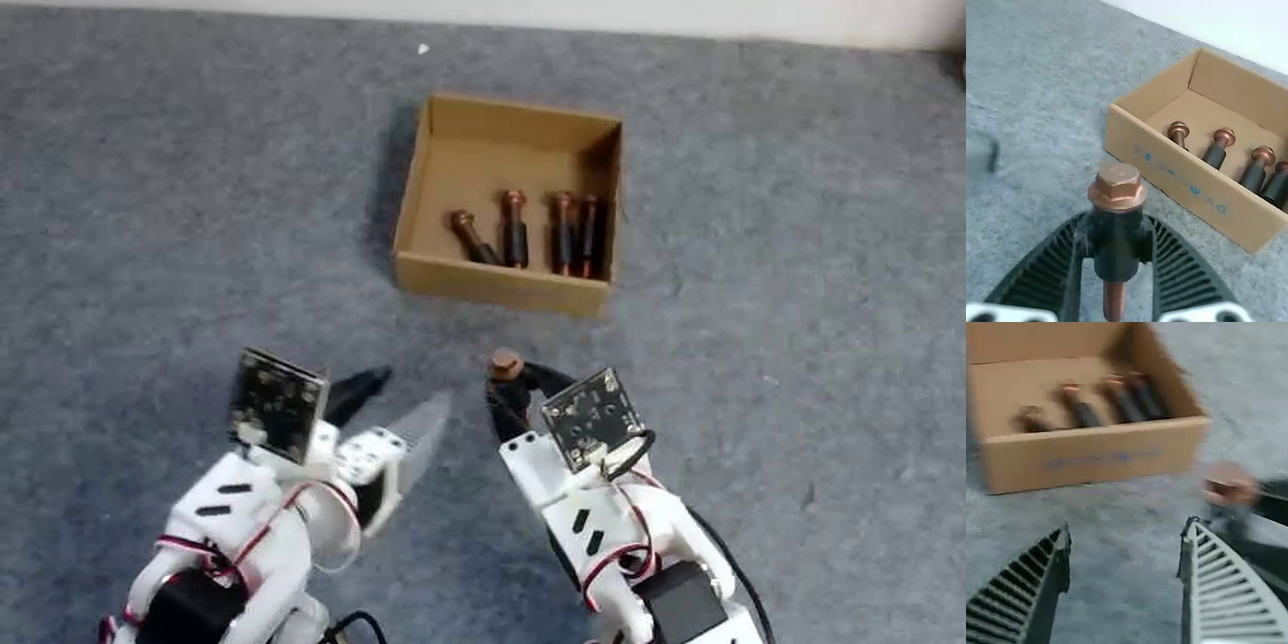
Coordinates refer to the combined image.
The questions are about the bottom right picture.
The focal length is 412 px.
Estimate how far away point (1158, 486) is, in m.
0.303
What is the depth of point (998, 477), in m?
0.266
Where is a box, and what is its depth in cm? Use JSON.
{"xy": [1078, 460], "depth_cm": 27.3}
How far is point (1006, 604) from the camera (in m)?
0.096
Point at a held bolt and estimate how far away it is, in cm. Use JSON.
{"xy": [1225, 488], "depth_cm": 15.7}
